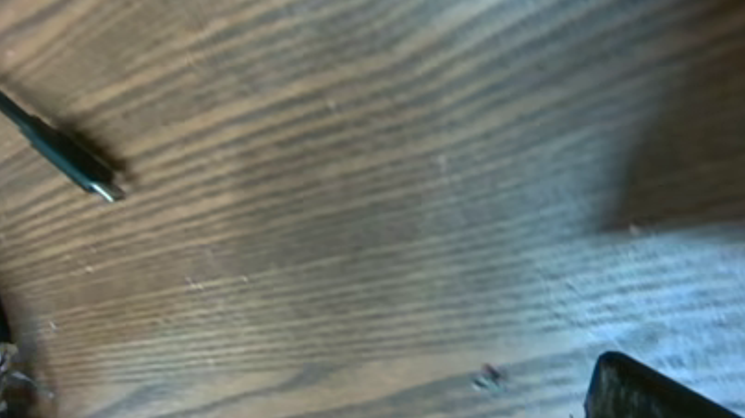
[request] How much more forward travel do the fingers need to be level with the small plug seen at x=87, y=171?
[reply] 3.2 inches
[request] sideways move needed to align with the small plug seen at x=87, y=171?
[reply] left: 2.4 inches
